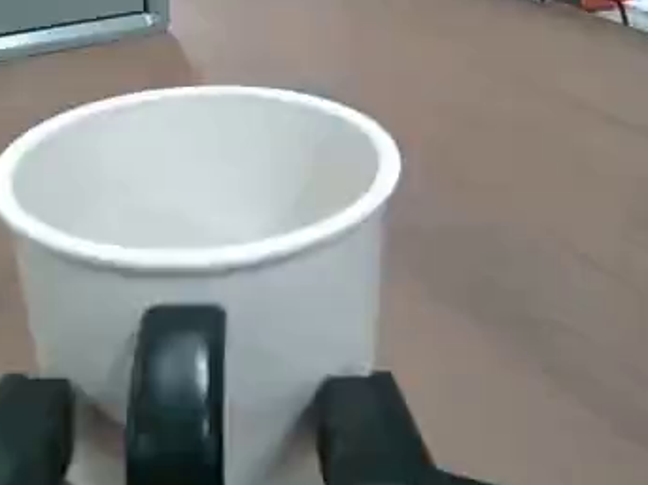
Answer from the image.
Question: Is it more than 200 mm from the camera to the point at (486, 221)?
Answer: Yes.

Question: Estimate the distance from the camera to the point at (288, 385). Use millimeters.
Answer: ~148 mm.

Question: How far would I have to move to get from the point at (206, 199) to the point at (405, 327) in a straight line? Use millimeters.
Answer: ~88 mm.

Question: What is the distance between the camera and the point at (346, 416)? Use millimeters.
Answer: ~136 mm.

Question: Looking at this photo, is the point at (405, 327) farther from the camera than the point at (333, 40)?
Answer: No.

